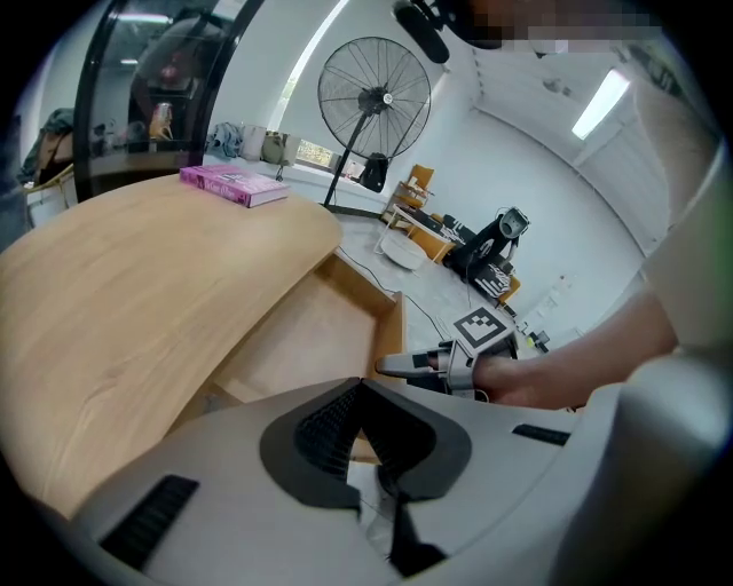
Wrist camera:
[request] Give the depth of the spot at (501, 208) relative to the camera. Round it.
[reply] 8 ft
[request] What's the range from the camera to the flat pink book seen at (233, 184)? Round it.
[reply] 1 ft
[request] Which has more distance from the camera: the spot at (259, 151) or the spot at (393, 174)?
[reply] the spot at (393, 174)
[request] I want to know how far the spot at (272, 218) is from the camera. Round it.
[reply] 1 ft
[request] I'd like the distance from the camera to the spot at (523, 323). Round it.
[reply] 7 ft
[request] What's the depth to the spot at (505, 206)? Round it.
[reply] 7 ft
